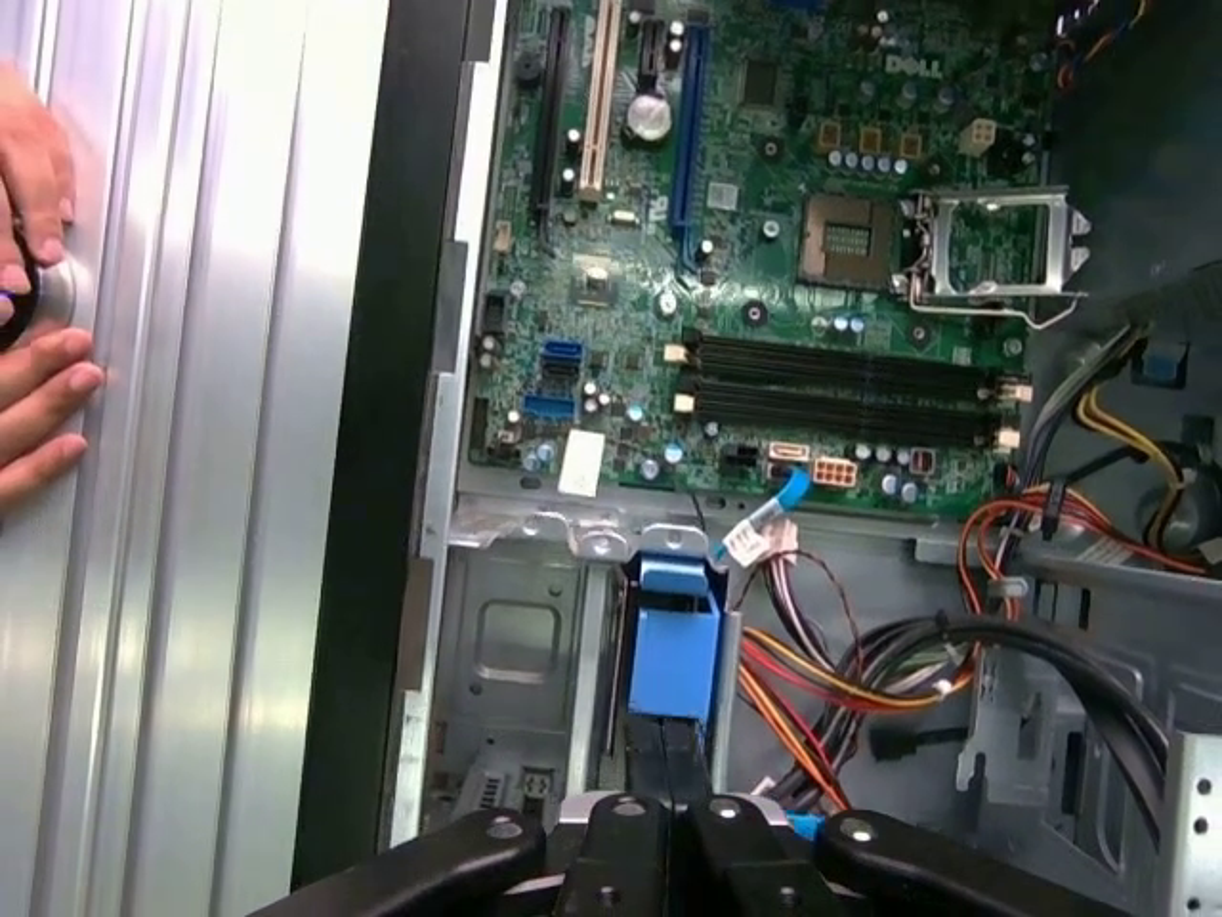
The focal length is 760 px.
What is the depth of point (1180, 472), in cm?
29.1
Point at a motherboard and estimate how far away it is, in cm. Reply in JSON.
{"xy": [718, 167], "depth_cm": 33.6}
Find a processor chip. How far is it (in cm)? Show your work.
Pixel: (850, 230)
Opposite edges: (804, 237), (891, 246)
Size in pixels = sqrt((891 - 804)**2 + (246 - 237)**2) = 87 px
Real size ~ 3.9 cm
Depth = focal length * real size / size in pixels = 760 * 3.9 / 87 = 34.1 cm
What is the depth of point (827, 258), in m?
0.335
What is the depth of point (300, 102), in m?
0.347
